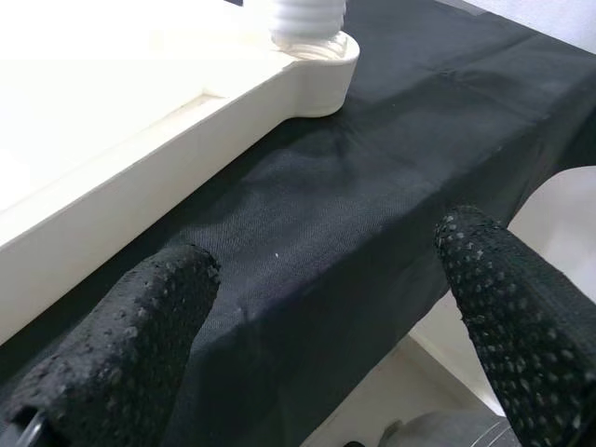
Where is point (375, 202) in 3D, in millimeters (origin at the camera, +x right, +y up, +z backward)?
(41, 10, -205)

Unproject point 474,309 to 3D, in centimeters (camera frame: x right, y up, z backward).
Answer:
(3.8, -1.9, -8.2)

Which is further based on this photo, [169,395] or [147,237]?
[147,237]

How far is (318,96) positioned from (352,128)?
3.1 centimetres

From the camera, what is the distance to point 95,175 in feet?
0.450

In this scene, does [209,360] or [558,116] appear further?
[558,116]

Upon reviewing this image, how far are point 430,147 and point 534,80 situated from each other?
0.182 meters

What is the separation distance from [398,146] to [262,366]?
0.525ft

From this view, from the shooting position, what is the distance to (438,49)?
36.5 cm

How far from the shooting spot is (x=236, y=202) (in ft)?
0.630

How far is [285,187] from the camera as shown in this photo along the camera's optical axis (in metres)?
0.204

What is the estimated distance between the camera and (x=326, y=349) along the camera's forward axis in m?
0.187

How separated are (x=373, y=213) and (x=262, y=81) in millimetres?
91

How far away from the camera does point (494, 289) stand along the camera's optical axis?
75mm

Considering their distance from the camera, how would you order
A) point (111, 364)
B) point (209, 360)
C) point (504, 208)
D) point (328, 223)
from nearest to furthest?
point (111, 364) → point (209, 360) → point (328, 223) → point (504, 208)

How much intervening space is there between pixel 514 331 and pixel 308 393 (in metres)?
0.138

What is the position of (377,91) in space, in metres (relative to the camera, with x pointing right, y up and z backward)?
(0.061, 0.101, -0.292)

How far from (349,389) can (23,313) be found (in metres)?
0.165

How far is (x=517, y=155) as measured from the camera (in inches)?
11.10

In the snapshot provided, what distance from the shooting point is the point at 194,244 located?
0.173 m

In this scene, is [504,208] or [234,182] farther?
[504,208]

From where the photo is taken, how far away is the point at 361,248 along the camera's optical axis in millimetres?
188

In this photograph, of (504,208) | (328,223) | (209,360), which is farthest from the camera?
(504,208)
